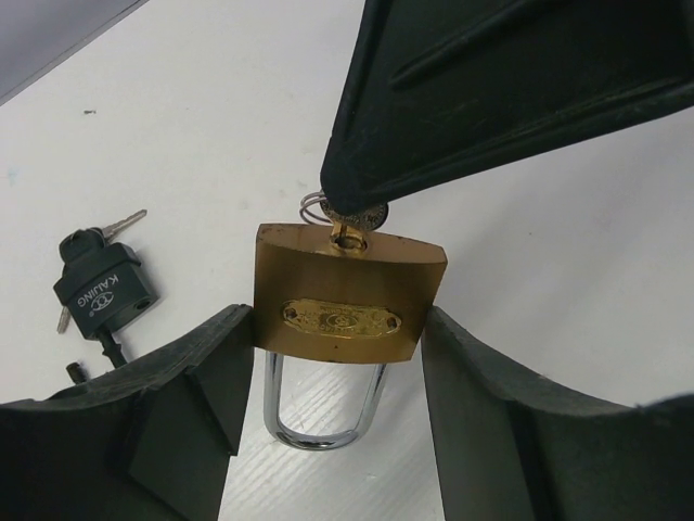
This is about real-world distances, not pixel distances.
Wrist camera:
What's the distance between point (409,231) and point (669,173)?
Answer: About 18.2 centimeters
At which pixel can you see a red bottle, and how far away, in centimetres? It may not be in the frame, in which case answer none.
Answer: none
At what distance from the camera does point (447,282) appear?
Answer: About 28.7 centimeters
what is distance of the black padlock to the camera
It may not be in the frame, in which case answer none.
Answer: About 29.1 centimeters
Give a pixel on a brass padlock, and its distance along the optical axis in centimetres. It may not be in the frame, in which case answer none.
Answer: (349,294), 12.5 centimeters
